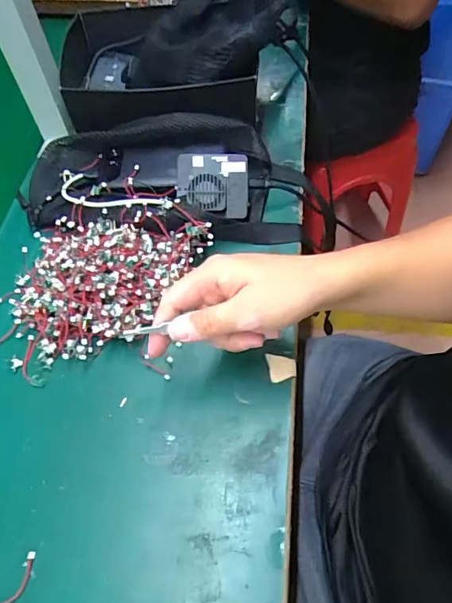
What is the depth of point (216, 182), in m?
0.48
